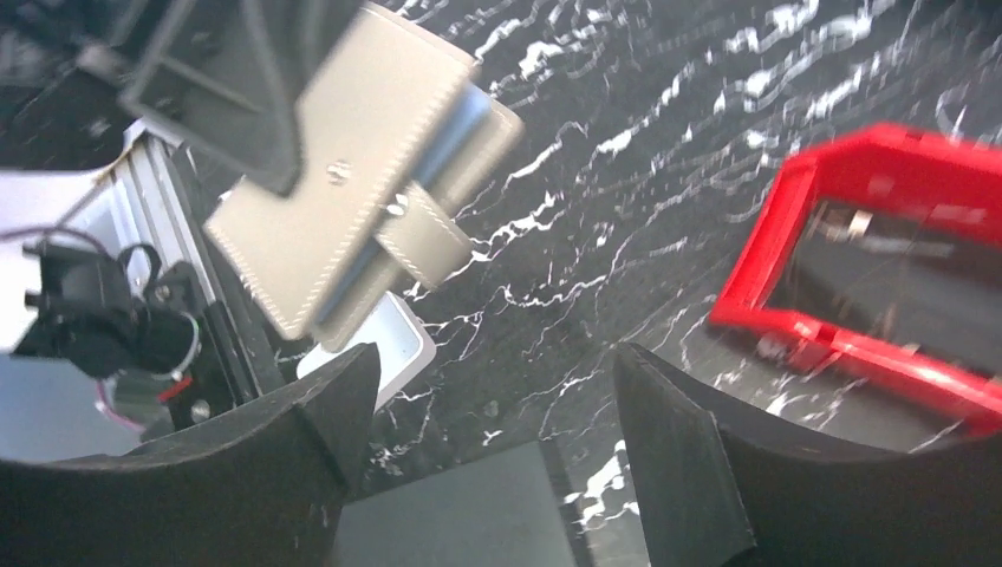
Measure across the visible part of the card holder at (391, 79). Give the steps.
Physical size ≈ 10.3 cm
Opposite edges: (274, 324), (468, 56)
Apparent size = sqrt((468 - 274)^2 + (324 - 56)^2) = 331 px
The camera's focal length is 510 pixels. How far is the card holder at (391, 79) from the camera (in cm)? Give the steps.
Distance from the camera = focal length * physical size / apparent size = 510 * 10.3 / 331 = 15.9 cm
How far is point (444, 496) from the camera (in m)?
0.34
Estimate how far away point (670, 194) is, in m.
0.38
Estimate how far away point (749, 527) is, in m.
0.07
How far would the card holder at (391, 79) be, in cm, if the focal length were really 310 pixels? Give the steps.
Distance from the camera = focal length * physical size / apparent size = 310 * 10.3 / 331 = 9.6 cm
